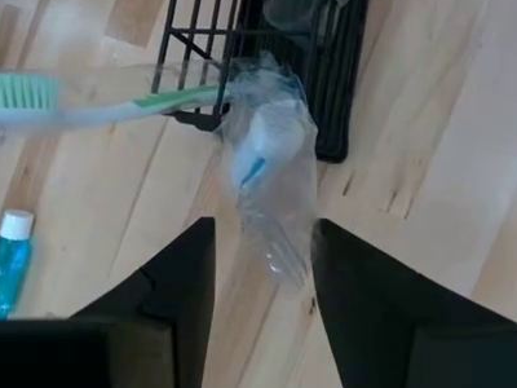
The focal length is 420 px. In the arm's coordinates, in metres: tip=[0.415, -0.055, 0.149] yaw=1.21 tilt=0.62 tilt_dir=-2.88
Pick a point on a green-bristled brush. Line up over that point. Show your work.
Green-bristled brush: pixel (40, 113)
Going straight down, the gripper lands at: (341, 227)
Gap right in the picture ≈ -0.069 m
Gap up in the picture ≈ 0.036 m
Picture right, in the arm's axes = (cos(yaw), sin(yaw)) = (cos(1.21), sin(1.21)) = (0.353, 0.936)
Picture up, in the arm's axes = (-sin(yaw), cos(yaw)) = (-0.936, 0.353)
Move = gap right × picture right + gap up × picture up = -0.069 × (0.353, 0.936) + 0.036 × (-0.936, 0.353) = (-0.058, -0.052) m
Goal = tip + move = (0.415, -0.055) + (-0.058, -0.052) = (0.357, -0.107) m
Length of the move = √((-0.058)² + (-0.052)²) = 0.078 m
Lined up already (within 0.02 m)? 0.078 ≥ 0.02, so no
